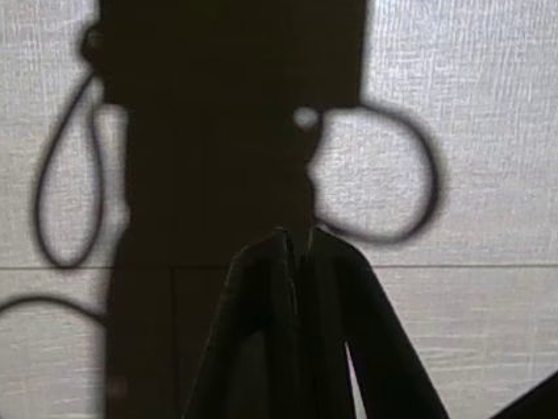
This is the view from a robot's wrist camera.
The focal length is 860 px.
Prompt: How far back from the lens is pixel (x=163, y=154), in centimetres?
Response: 43.9 cm

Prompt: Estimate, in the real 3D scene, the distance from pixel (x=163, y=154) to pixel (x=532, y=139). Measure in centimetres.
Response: 18.7 cm

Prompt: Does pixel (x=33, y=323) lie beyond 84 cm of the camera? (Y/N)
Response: N

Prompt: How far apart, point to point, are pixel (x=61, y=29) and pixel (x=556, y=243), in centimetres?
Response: 27.7 cm

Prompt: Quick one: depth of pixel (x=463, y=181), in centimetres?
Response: 45.1 cm

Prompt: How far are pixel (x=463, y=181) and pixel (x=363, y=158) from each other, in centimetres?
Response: 5.3 cm

